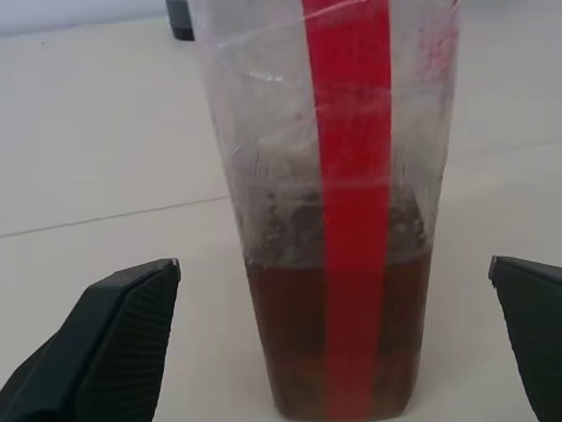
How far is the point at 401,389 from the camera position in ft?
0.405

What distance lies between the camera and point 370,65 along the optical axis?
0.264 feet

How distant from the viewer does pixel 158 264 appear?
0.093m

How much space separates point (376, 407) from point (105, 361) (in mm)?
85

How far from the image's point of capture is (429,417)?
127 millimetres

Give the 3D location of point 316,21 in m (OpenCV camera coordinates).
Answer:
(0.006, -0.031, 0.078)

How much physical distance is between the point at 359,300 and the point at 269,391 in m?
0.051

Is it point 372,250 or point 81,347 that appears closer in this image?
point 81,347

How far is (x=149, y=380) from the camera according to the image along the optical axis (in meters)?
0.080

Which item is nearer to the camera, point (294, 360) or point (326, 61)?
point (326, 61)

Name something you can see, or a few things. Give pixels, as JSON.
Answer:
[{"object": "reddish-brown drink", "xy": [285, 339]}]

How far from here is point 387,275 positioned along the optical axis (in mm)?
103

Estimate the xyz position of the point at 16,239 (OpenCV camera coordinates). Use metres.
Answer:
(-0.126, 0.014, 0.226)

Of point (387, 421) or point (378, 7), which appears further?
point (387, 421)

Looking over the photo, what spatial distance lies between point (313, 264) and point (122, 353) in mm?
45

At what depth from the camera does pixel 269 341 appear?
11.9 centimetres

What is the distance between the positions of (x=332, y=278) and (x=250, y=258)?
0.020m

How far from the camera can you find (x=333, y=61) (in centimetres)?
8.0
